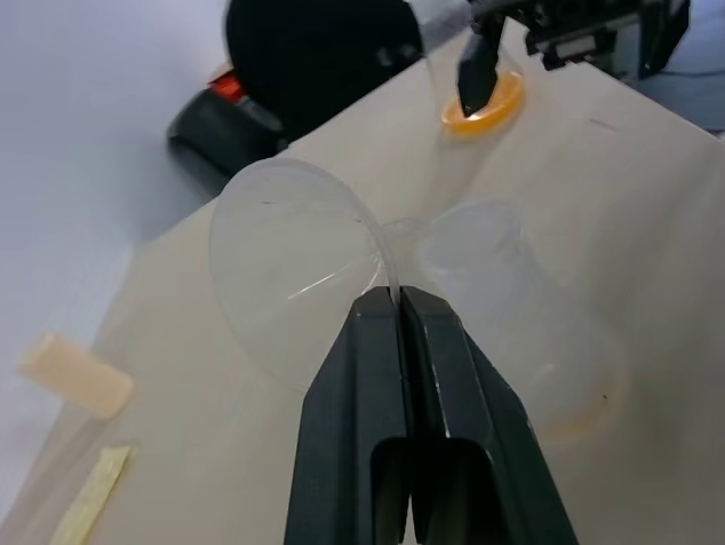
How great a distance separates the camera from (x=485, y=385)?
0.065 meters

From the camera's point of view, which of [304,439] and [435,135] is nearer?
[304,439]

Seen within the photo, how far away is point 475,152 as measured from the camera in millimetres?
487

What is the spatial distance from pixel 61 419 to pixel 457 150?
0.658 m

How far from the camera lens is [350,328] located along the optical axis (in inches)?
2.88

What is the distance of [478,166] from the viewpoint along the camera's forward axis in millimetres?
467

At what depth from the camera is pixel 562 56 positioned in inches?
10.81

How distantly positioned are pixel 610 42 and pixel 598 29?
0.012 metres

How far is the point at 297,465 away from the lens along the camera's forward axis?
0.059 metres

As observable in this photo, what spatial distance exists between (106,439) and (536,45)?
0.586 meters

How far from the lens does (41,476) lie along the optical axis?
0.555m

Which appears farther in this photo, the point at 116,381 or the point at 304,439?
the point at 116,381

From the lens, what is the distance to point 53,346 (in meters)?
0.504

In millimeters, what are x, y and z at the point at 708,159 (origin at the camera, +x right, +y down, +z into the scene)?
(247, -81, 318)

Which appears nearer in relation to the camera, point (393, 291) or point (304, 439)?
point (304, 439)

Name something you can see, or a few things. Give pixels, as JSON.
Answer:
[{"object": "clear funnel", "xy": [294, 265]}]

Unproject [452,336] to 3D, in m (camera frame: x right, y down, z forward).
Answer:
(0.014, 0.010, 0.071)

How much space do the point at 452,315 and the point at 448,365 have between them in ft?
0.040
